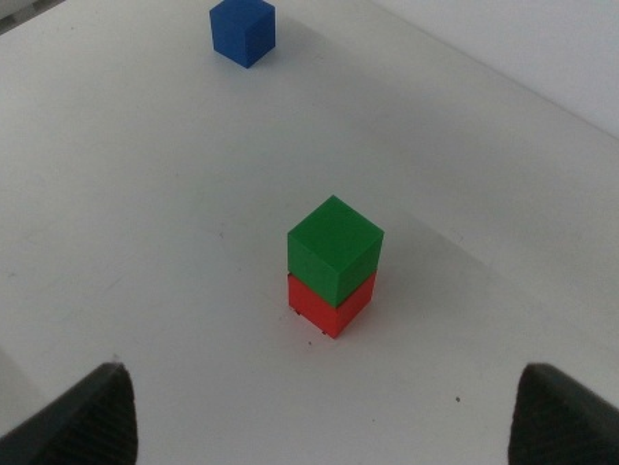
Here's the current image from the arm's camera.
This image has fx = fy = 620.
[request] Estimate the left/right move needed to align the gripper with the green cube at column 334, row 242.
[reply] Something like 2.3 cm to the right.
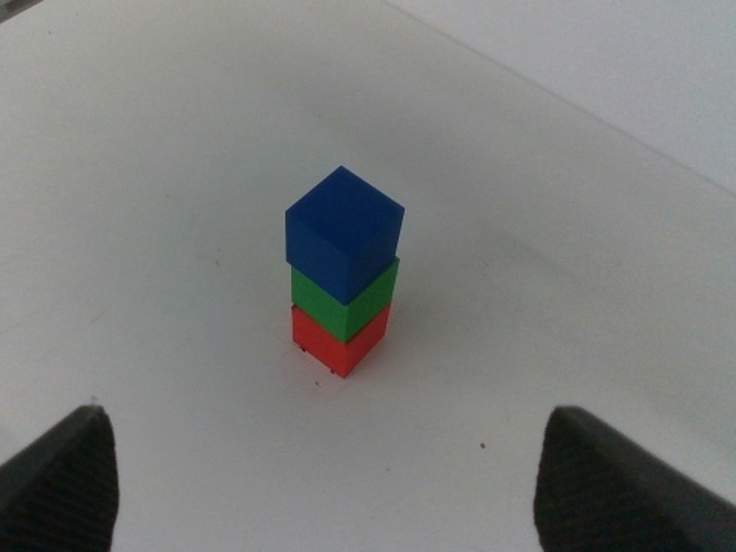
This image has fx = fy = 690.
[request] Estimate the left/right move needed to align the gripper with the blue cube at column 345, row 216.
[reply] Something like 2.4 cm to the right.
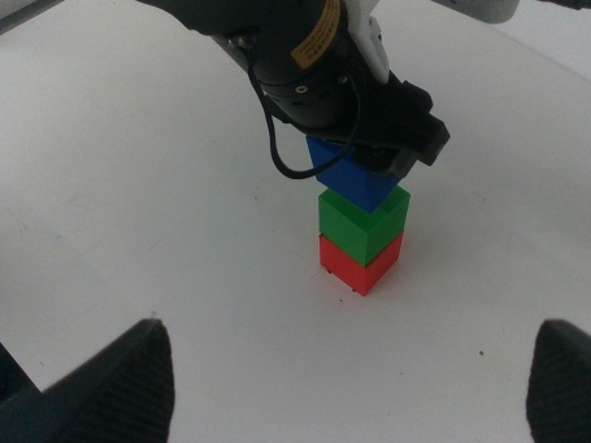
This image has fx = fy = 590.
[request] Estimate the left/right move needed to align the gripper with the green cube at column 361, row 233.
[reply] Something like 2.2 cm to the right.
